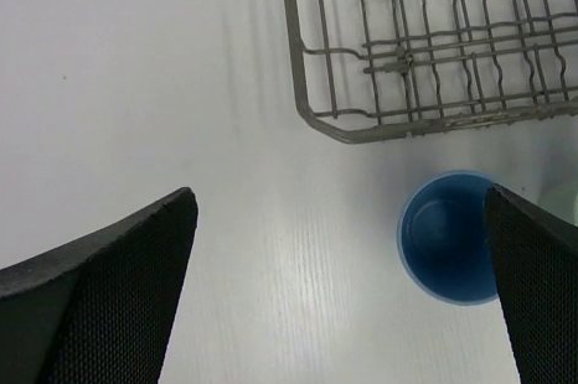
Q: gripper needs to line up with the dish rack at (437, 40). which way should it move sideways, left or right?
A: Right.
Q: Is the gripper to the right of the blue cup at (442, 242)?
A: No.
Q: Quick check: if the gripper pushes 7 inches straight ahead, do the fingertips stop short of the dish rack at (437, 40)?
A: Yes.
